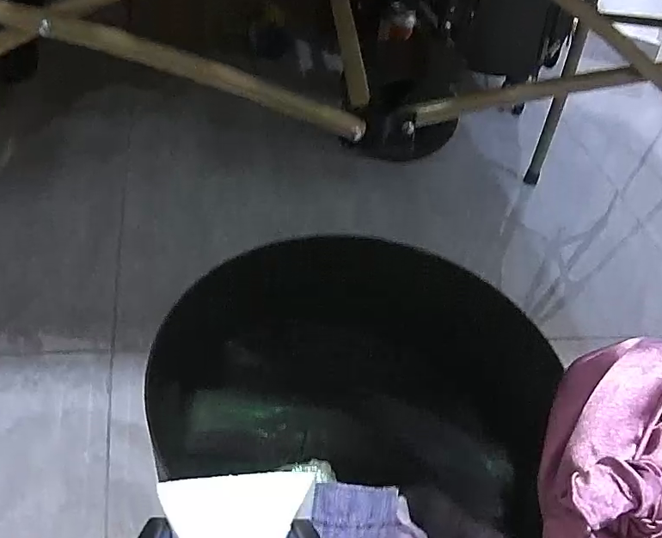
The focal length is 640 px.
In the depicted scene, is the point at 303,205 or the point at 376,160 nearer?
the point at 303,205

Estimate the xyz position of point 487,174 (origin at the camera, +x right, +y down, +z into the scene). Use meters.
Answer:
(0.250, -0.155, 1.000)

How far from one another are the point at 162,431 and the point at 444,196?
0.716 metres

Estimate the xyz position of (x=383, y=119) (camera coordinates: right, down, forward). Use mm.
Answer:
(35, -97, 409)

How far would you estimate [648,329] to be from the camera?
0.805 m

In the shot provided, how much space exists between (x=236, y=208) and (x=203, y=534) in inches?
28.60

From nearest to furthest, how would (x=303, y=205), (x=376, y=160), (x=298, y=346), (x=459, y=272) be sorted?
(x=459, y=272), (x=298, y=346), (x=303, y=205), (x=376, y=160)

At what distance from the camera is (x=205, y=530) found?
0.130 meters

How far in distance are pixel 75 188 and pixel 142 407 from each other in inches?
14.86

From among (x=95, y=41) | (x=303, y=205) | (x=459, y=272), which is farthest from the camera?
(x=303, y=205)

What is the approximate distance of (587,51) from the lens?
5.053ft

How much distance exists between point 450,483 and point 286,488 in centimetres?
30.5

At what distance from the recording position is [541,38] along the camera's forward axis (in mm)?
1062

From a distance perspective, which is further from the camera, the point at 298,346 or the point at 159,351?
the point at 298,346

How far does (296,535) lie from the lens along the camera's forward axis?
0.407ft

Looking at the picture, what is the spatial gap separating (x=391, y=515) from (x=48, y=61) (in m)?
1.040

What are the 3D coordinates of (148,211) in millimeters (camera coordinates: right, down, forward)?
(-233, -78, 807)

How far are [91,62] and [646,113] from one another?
4.007 ft

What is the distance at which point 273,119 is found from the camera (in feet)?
3.341

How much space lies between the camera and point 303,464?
1.689 ft

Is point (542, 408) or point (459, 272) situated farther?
point (459, 272)

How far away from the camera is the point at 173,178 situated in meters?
0.866

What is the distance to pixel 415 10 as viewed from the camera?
0.998 meters
